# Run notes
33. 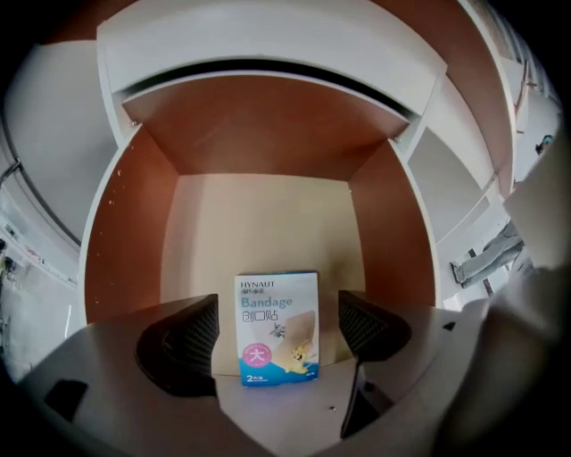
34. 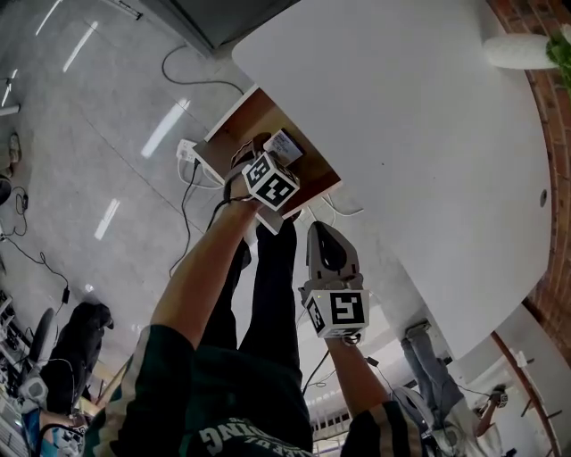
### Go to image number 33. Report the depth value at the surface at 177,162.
146mm

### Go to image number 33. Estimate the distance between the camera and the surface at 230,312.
139mm

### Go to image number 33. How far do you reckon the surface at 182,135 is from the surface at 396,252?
270mm

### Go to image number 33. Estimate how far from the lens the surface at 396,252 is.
122mm

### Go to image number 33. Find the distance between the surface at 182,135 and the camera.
110mm

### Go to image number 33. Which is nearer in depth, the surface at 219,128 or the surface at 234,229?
the surface at 219,128

